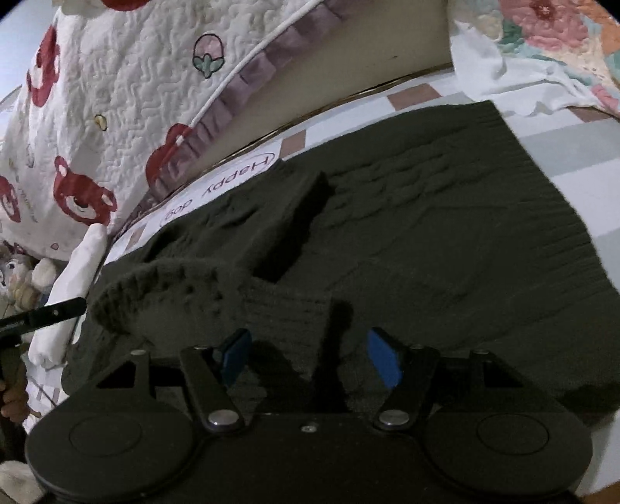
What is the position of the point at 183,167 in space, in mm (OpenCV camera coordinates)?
(-254, -203, 530)

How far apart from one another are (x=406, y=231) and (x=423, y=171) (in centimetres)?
6.6

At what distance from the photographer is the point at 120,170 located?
528mm

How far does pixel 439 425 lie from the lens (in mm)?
50

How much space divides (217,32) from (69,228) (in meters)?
0.736

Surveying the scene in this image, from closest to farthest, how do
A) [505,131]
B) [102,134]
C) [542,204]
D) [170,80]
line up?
[542,204], [505,131], [170,80], [102,134]

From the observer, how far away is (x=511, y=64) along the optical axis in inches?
9.40

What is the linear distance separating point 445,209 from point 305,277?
121 millimetres

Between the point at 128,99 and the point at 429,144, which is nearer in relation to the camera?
the point at 429,144

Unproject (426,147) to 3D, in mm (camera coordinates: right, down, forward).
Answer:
(112, -112, 240)

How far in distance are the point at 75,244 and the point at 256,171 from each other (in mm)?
760

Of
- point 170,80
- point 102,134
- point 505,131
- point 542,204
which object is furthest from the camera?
point 102,134

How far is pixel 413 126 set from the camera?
25.3 centimetres

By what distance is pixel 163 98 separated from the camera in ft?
1.336

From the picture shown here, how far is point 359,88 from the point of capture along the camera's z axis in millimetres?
395

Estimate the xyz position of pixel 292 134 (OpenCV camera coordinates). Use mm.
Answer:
(-23, -210, 428)

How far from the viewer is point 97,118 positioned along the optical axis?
0.419 m

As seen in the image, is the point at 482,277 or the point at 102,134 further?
the point at 102,134

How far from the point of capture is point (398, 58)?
0.341 m

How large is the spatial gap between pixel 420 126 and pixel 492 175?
0.095 metres

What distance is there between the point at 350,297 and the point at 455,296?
71 millimetres

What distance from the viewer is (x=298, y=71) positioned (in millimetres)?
373

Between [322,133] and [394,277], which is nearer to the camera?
[394,277]
